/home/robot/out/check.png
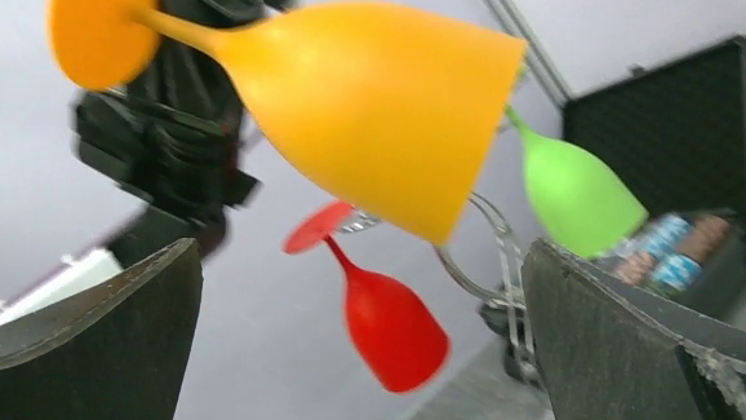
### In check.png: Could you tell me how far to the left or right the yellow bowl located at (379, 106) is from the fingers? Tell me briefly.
0.2 in to the right or so.

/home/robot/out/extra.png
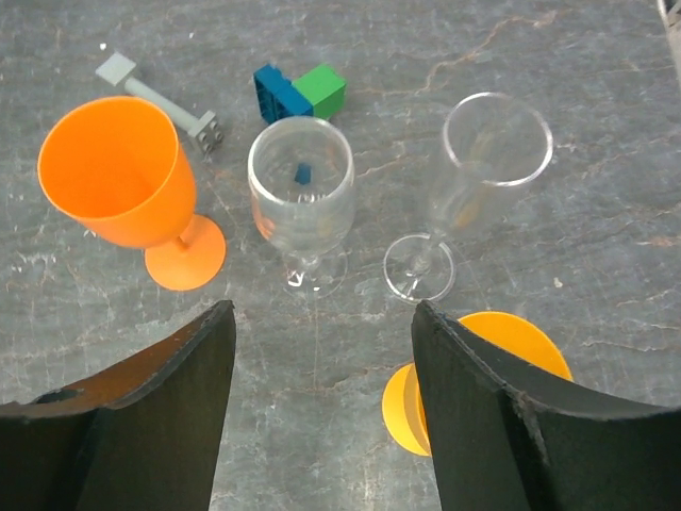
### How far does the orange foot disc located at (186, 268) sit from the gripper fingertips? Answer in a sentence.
I estimate 11.7 in.

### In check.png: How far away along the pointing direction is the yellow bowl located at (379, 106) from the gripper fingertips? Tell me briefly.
2.2 in along the approach axis.

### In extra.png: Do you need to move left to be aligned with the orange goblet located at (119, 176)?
Yep.

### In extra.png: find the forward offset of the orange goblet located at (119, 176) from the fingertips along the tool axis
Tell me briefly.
About 6.7 in.

